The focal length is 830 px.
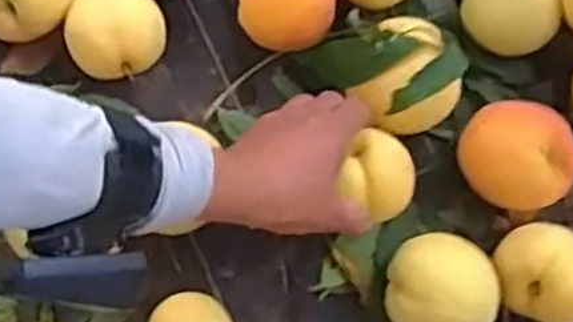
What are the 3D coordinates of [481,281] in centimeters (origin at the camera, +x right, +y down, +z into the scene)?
(12.6, 7.8, 54.5)

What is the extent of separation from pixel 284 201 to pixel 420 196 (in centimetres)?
17.3

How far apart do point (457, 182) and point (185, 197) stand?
26.7 centimetres

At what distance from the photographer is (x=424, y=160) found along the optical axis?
0.612 meters

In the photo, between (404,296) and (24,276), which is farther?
(404,296)

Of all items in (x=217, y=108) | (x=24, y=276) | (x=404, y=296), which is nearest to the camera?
(x=24, y=276)

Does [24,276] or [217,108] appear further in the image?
[217,108]

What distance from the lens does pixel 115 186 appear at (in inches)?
14.72

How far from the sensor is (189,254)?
0.579m

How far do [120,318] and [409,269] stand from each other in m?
0.198

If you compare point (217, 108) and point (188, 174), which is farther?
point (217, 108)

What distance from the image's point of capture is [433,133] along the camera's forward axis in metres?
0.616

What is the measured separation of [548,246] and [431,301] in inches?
3.28

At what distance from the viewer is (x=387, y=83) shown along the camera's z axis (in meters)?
0.561

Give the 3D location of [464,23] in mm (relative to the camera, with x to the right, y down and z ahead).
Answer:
(128, -100, 613)

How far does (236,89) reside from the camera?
2.013 ft

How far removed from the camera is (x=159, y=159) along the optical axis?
1.272 feet

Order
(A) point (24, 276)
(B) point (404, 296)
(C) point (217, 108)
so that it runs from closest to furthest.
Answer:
(A) point (24, 276)
(B) point (404, 296)
(C) point (217, 108)

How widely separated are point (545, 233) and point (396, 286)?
0.104 m

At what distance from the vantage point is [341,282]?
0.576 m

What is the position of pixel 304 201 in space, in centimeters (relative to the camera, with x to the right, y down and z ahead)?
(1.0, 2.4, 47.8)

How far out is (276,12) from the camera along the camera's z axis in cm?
57.5

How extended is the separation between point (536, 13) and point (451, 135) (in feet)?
0.334
